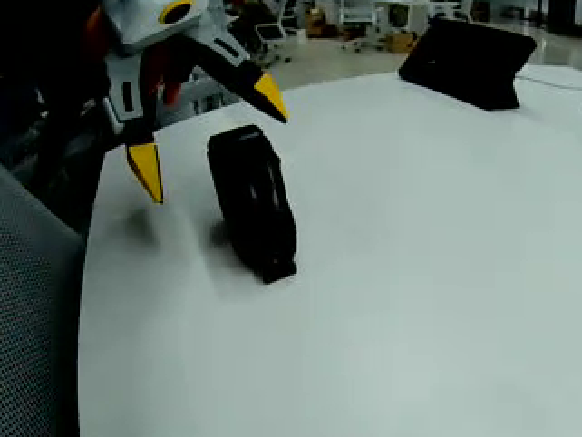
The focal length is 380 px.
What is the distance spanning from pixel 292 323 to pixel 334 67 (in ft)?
10.544

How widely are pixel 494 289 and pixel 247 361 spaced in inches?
6.43

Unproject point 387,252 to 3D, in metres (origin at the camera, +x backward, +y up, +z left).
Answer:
(-0.267, -0.024, -0.068)

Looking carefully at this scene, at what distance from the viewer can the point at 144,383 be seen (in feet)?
0.671

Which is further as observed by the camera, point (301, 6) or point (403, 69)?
point (301, 6)

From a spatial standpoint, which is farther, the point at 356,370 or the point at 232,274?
the point at 232,274

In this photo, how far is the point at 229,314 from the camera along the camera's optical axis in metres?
0.241

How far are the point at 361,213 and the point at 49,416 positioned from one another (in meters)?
0.286

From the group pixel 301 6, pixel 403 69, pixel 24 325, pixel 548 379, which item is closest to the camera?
pixel 548 379

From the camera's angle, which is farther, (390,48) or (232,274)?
(390,48)

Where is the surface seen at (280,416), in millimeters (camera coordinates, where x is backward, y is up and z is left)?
(-177, -99, 8)

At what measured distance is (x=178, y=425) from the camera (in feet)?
0.587

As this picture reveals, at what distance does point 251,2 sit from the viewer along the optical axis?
10.546 ft

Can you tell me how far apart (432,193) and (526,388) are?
199mm

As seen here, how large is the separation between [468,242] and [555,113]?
419mm

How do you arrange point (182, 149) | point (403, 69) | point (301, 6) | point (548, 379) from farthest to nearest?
point (301, 6), point (403, 69), point (182, 149), point (548, 379)

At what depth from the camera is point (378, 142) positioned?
42.7cm

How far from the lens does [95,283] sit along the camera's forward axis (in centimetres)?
29.3

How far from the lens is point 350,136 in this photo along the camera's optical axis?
0.445 m

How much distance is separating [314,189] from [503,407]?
246mm

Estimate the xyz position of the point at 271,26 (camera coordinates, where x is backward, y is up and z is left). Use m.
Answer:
(-3.290, 1.808, 0.234)

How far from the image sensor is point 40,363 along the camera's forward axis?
22.8 cm

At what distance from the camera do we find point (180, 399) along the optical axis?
192 mm
